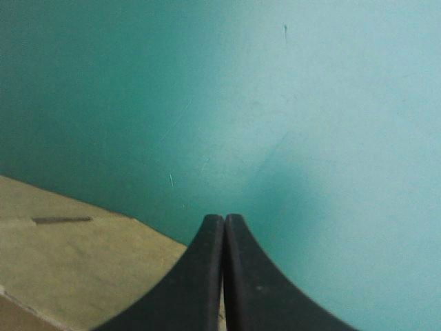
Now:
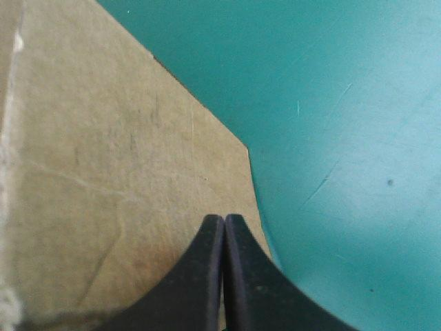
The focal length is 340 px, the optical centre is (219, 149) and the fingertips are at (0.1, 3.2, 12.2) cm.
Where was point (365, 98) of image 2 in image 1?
[221, 170]
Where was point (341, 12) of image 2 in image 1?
[192, 97]
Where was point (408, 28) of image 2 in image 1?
[244, 111]
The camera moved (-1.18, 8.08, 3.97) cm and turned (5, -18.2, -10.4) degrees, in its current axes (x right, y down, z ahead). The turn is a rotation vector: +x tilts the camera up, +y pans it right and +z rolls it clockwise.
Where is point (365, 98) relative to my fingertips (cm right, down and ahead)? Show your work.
In image 1: (221, 170)
Lens distortion: small
Without the rotation = (221, 170) rotated by (-5, 18.2, 10.4) degrees = (326, 212)
Parallax in y = 212 - 98 = 114 px
Pixels from centre = 212 - 149 = 63 px
Depth = (focal length * move down - pixels from centre * move ahead) / parallax = (340 * 8.08 - 63 * 3.97) / 114 = (2747.2 - 250.11) / 114 = 2497.09 / 114 = 21.9 cm
Right of the camera = (x - centre x) * depth / focal length = (365 - 219) * 21.9 / 340 = 9.4 cm
Down from the camera = (y - centre y) * depth / focal length = (98 - 149) * 21.9 / 340 = -3.3 cm
From the fingertips = (right, down, depth) - fingertips = (9.4, -3.3, 21.9) - (0.1, 3.2, 12.2) = (9.3, -6.5, 9.7) cm
Would closing now pinch that exact spot? no
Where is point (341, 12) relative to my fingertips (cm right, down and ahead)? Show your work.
In image 1: (192, 97)
Lens distortion: small
Without the rotation = (192, 97) rotated by (-5, 18.2, 10.4) degrees = (308, 132)
Parallax in y = 132 - 12 = 120 px
Pixels from centre = 132 - 149 = -17 px
Depth = (focal length * move down - pixels from centre * move ahead) / parallax = (340 * 8.08 - (-17) * 3.97) / 120 = (2747.2 - (-67.49)) / 120 = 2814.69 / 120 = 23.5 cm
Right of the camera = (x - centre x) * depth / focal length = (341 - 219) * 23.5 / 340 = 8.4 cm
Down from the camera = (y - centre y) * depth / focal length = (12 - 149) * 23.5 / 340 = -9.5 cm
From the fingertips = (right, down, depth) - fingertips = (8.4, -9.5, 23.5) - (0.1, 3.2, 12.2) = (8.3, -12.7, 11.3) cm
Would closing now pinch that exact spot? no
